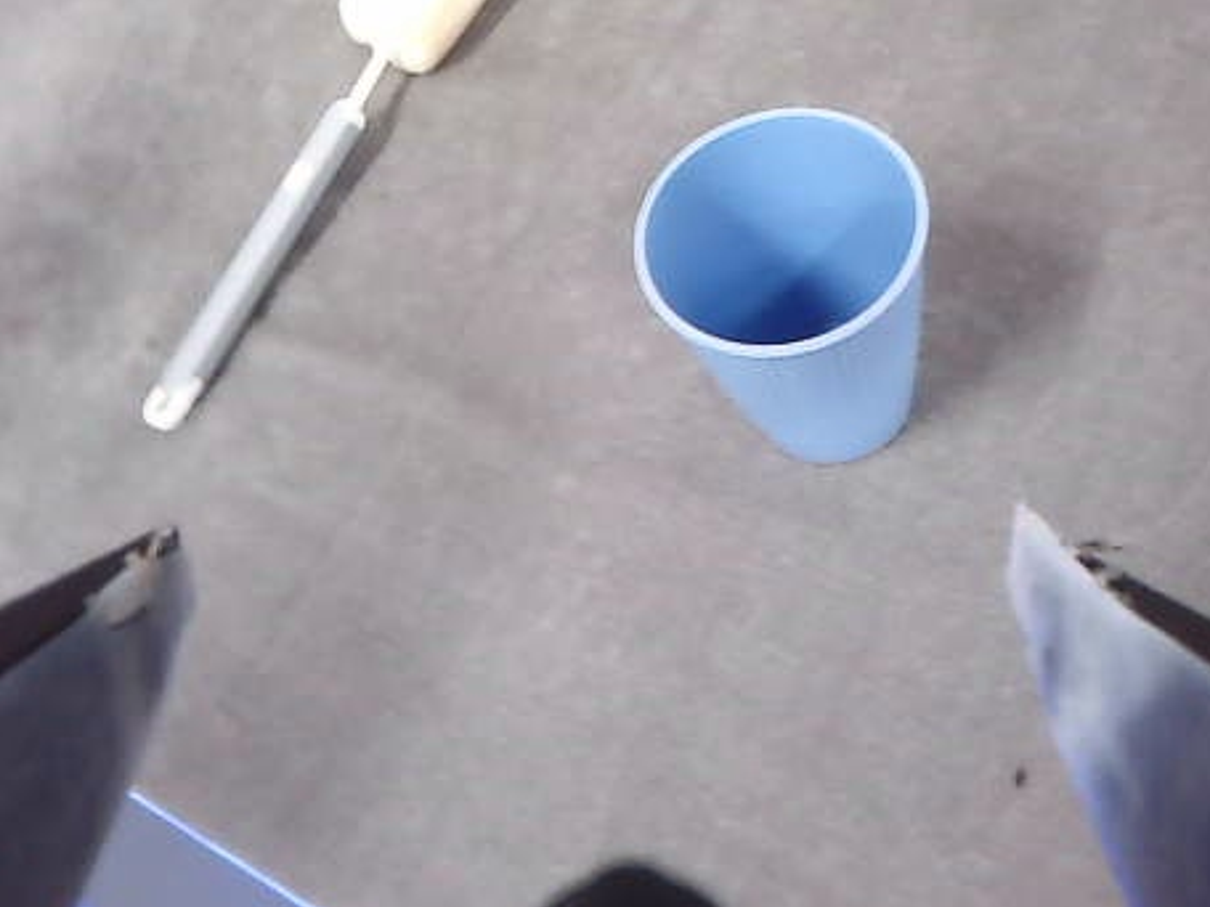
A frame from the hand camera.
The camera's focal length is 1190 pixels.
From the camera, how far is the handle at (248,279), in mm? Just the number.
519

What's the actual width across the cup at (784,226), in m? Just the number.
0.079

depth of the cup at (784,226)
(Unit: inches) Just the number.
15.4

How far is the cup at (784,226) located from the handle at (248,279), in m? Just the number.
0.250

